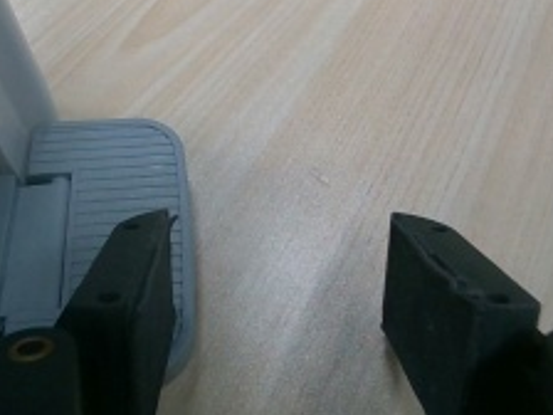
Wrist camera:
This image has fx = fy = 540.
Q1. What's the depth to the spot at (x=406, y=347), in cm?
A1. Somewhere near 9.0 cm.

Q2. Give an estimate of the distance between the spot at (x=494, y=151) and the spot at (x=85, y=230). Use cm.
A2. About 10.8 cm apart.

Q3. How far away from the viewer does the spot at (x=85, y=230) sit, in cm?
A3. Looks like 12.0 cm.

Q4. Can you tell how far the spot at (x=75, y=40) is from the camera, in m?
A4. Estimated at 0.188 m.

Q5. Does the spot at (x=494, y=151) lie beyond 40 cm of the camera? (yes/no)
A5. no

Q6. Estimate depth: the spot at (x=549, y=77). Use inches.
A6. Roughly 6.5 in.

